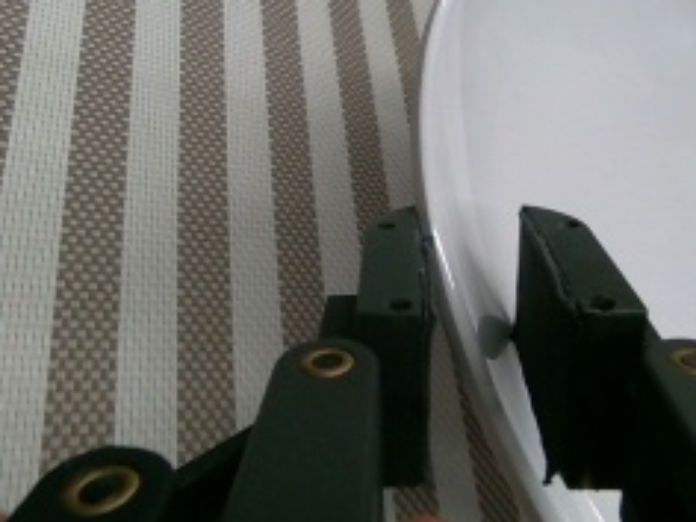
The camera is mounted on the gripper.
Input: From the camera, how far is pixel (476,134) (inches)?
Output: Approximately 5.2 inches.
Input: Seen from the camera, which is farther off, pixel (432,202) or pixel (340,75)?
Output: Pixel (340,75).
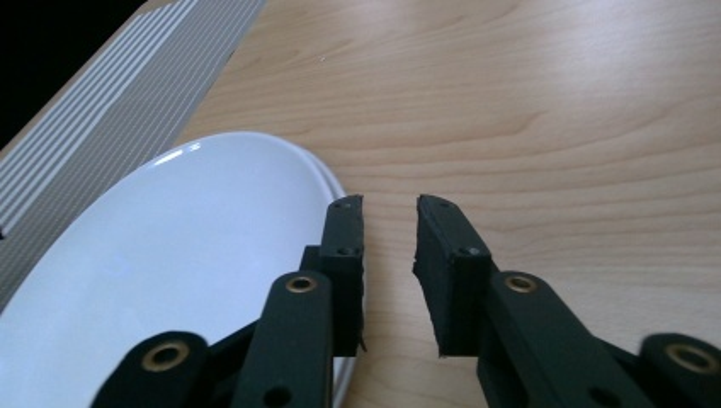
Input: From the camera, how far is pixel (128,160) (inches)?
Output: Approximately 12.3 inches.
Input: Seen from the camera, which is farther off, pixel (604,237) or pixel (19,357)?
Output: Pixel (19,357).
